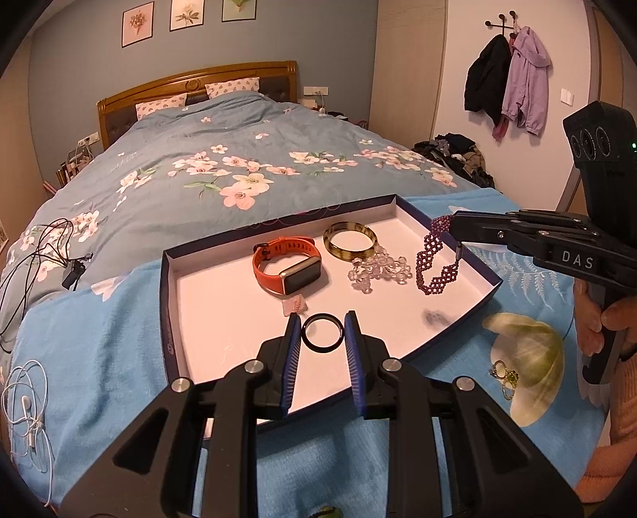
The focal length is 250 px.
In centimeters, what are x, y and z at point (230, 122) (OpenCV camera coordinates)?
(-55.0, -81.4, 125.1)

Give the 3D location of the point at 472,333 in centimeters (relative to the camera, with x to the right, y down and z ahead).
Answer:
(14.2, 7.2, 19.2)

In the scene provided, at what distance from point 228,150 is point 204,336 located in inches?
28.79

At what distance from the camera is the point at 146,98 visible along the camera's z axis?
4.158 feet

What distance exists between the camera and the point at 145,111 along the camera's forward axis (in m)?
1.26

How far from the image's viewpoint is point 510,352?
0.17 m

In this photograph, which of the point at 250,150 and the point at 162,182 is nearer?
the point at 162,182

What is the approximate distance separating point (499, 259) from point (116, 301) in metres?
0.47

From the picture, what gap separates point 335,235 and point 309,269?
3.34 inches

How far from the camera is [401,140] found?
2.04 m

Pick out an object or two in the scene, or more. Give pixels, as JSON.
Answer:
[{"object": "purple beaded bracelet", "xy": [432, 265]}, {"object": "orange smartwatch", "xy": [289, 265]}, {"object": "black ring", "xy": [323, 334]}, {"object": "clear crystal bracelet", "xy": [380, 273]}, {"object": "small pink ring", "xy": [295, 307]}, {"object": "olive bangle", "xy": [350, 241]}]

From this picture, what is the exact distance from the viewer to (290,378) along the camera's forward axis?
0.08 metres

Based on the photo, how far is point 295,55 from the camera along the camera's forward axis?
1650 mm

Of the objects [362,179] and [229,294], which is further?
[362,179]

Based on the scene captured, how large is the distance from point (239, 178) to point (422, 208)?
1.279 feet

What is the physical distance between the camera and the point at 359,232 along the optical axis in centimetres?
29.8

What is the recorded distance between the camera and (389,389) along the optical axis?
7.0 cm

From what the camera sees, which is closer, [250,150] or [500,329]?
[500,329]
